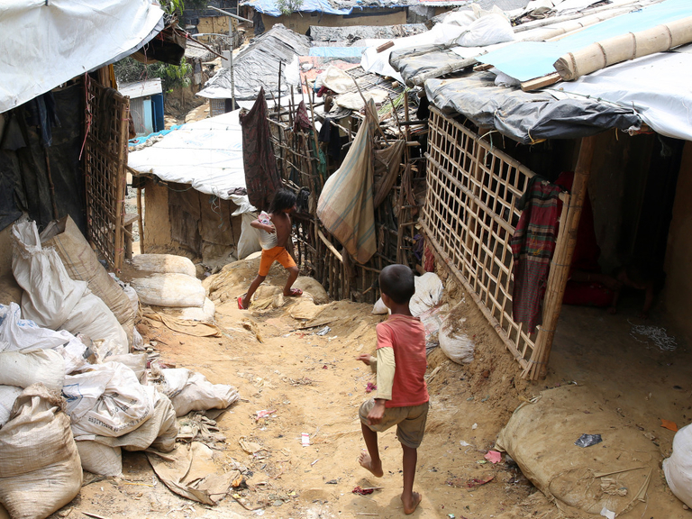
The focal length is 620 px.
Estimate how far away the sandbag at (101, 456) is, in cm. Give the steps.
Edge pixels: (77, 451), (121, 461)
True size ≈ 24.7 cm
Size in pixels = √((121 − 77)² + (461 − 451)²) = 45 px
Depth = focal length × true size ÷ size in pixels = 620 × 24.7 ÷ 45 = 340.3 cm
